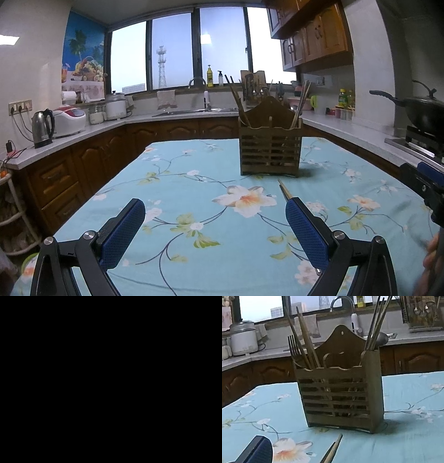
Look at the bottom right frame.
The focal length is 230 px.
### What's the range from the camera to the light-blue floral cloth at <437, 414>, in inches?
about 16.4 in

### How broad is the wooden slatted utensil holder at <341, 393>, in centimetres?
about 15.7 cm

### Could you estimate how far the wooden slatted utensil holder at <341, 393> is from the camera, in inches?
about 15.4 in

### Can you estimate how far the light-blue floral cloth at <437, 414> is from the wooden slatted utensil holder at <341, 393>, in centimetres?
about 18.2 cm

